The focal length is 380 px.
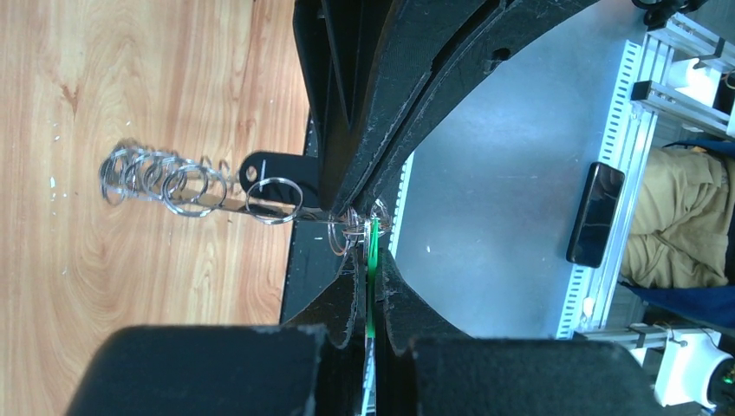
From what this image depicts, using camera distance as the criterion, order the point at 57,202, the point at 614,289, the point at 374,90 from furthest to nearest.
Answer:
the point at 614,289, the point at 57,202, the point at 374,90

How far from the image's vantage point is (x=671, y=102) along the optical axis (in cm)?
61.6

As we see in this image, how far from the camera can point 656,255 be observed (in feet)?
2.739

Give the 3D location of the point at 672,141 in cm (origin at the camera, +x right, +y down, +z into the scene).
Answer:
(64.2, -15.1, 79.9)

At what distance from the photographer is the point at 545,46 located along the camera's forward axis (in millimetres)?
509

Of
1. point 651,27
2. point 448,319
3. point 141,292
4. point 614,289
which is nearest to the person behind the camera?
point 141,292

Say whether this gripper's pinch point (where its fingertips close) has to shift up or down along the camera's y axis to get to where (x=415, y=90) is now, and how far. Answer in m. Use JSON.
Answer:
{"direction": "up", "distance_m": 0.053}

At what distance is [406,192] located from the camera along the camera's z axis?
0.458 meters

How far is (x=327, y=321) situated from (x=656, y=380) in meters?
0.941

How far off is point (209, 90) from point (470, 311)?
0.431 metres

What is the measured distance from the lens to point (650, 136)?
25.38 inches

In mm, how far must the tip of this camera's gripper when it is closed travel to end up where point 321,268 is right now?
290

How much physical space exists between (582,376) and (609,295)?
2.536 feet

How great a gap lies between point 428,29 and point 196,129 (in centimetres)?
32.3

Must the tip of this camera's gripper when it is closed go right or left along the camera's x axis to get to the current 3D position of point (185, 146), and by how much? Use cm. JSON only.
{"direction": "left", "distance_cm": 17.8}

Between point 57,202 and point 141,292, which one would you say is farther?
point 141,292

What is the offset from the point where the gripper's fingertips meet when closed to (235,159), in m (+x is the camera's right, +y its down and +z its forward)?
(-0.138, -0.069, 0.225)

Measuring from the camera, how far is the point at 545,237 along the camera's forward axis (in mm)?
575

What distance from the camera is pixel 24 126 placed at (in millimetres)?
303

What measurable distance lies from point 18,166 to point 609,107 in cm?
73.1

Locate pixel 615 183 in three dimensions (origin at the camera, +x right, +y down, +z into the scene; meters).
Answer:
(0.393, -0.046, 0.605)

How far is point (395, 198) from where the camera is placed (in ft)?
1.488

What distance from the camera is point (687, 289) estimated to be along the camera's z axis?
2.721ft

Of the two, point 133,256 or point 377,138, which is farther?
point 133,256

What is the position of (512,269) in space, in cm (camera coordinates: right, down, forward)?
(20.6, 8.6, 55.7)

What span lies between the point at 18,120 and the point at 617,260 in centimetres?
82.3

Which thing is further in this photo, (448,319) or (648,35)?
(648,35)
